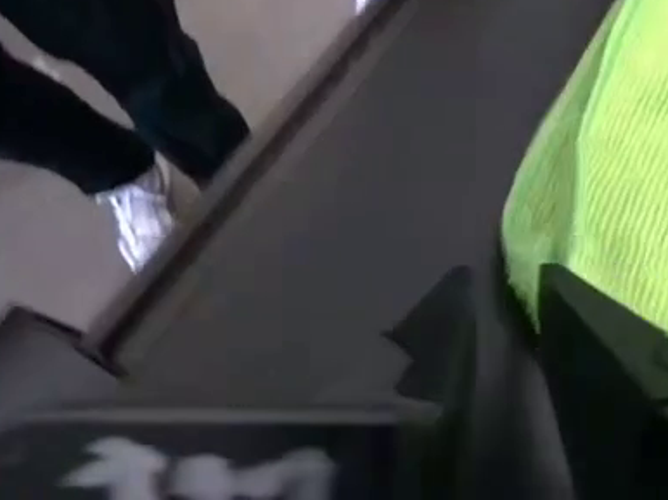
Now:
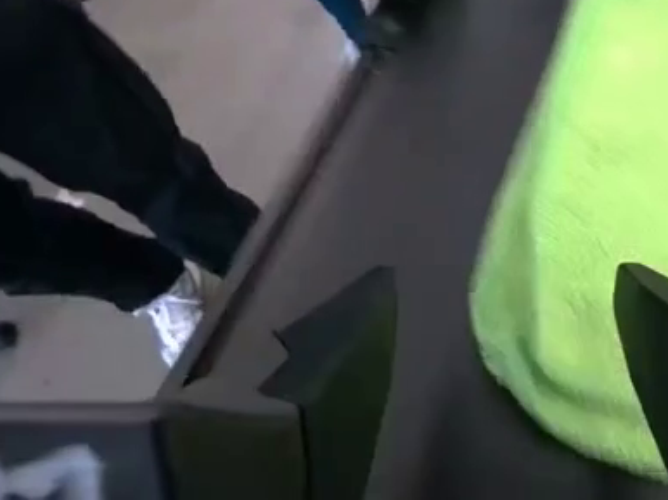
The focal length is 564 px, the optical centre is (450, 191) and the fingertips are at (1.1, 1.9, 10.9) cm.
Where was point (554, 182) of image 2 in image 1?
[602, 123]
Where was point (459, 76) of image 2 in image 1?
out of view
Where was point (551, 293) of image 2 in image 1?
[586, 227]
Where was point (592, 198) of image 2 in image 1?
[637, 146]
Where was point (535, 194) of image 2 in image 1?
[581, 132]
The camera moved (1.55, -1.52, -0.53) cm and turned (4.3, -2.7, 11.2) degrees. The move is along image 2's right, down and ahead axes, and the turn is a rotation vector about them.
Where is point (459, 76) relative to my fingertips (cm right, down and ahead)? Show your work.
Match in image 1: out of view, so can't triangulate
Depth by eye ≈ 19.9 cm
Right of the camera = (x − centre x) × depth / focal length = (459 − 450) × 19.9 / 564 = 0.3 cm
Down from the camera = (y − centre y) × depth / focal length = (76 − 191) × 19.9 / 564 = -4.1 cm
Offset = (right, down, depth) − fingertips = (0.3, -4.1, 19.9) − (1.1, 1.9, 10.9) = (-0.8, -6.0, 9.0) cm
Between the fingers? no
